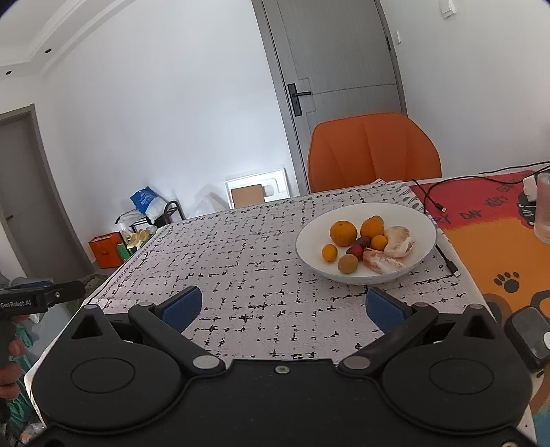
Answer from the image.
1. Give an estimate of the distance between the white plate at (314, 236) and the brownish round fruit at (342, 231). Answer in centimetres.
about 4.7 cm
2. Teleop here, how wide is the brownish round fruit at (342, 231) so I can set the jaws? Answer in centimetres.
about 4.2 cm
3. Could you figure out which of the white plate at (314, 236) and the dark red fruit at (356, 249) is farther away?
the white plate
